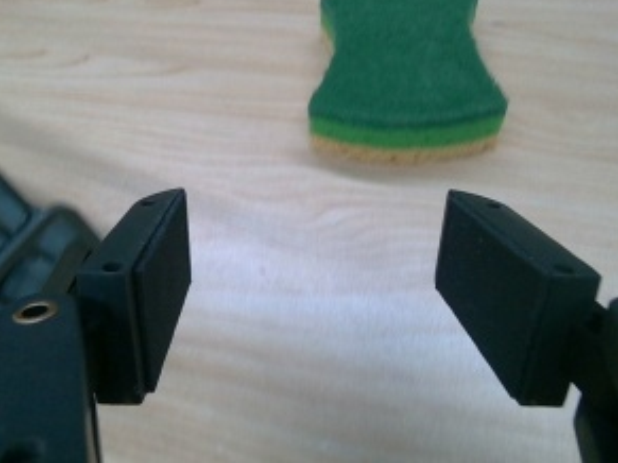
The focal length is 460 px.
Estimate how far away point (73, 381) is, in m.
0.05
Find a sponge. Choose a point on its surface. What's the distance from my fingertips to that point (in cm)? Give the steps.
Where the fingertips would meet: pixel (314, 234), depth ≈ 11.2 cm
Sponge: pixel (408, 105), depth ≈ 17.8 cm
Ahead = object depth - fingertip depth = 17.8 - 11.2 = 6.6 cm
Right of the fingertips ≈ 4.2 cm
Down from the fingertips ≈ -4.6 cm
Straight-line distance = sqrt(ahead^2 + right^2 + down^2) = sqrt(6.6^2 + 4.2^2 + (-4.6)^2) = 9.1 cm
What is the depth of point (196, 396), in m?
0.15
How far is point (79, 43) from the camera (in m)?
0.28
